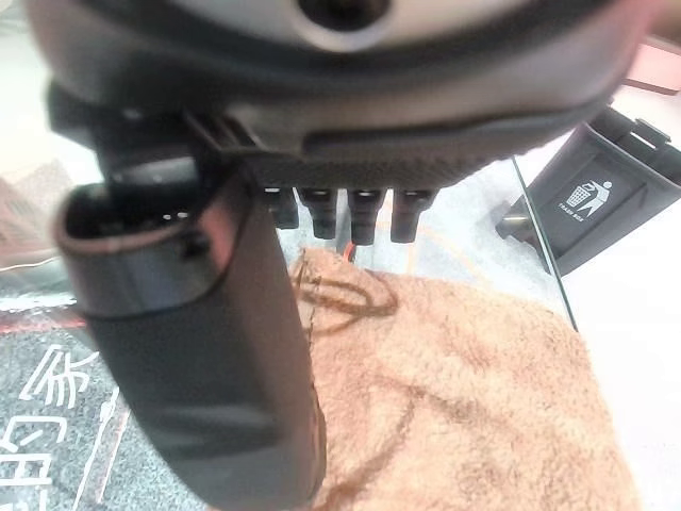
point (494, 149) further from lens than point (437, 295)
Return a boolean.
False
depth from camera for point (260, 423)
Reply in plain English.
Point (260, 423) has a depth from the camera of 6.9 cm.
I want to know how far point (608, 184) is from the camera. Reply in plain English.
In camera coordinates, point (608, 184) has a depth of 76.4 cm.
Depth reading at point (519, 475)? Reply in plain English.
The depth of point (519, 475) is 15.0 cm.
